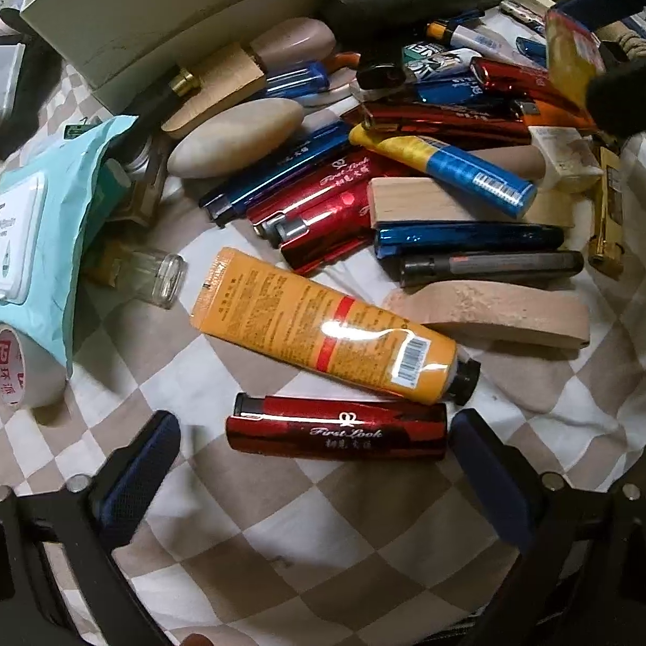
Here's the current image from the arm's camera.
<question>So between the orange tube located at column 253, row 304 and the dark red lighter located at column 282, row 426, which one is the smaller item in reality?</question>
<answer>dark red lighter</answer>
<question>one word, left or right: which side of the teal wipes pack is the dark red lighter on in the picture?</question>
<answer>right</answer>
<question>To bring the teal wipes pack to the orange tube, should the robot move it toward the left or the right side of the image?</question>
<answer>right</answer>
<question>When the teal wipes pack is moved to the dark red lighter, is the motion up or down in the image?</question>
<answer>down</answer>
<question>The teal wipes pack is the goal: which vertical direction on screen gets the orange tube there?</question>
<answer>up</answer>
